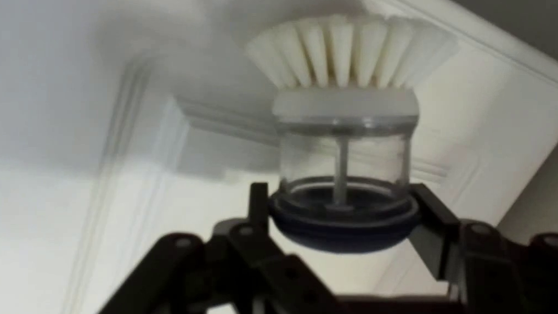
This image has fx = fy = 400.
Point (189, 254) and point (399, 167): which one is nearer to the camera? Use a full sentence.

Of point (189, 254) and point (399, 167), the camera is closer to point (189, 254).

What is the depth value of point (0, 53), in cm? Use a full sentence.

The picture puts point (0, 53) at a depth of 12.5 cm.

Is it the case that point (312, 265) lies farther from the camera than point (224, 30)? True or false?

True

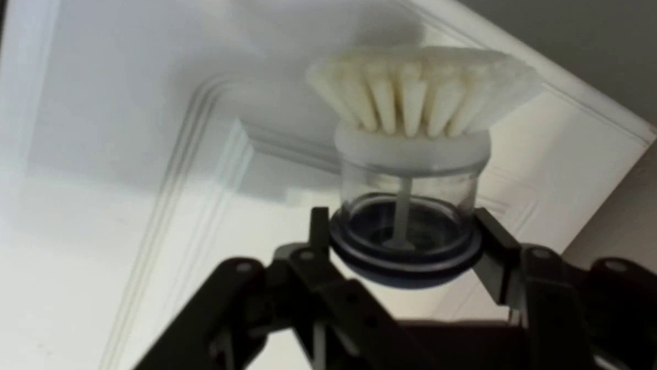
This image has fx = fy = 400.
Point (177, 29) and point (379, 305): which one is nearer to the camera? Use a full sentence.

Of point (177, 29) and point (379, 305), the camera is closer to point (379, 305).

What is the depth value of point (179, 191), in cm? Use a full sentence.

The picture puts point (179, 191) at a depth of 16.0 cm.

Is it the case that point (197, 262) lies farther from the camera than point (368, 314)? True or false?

True

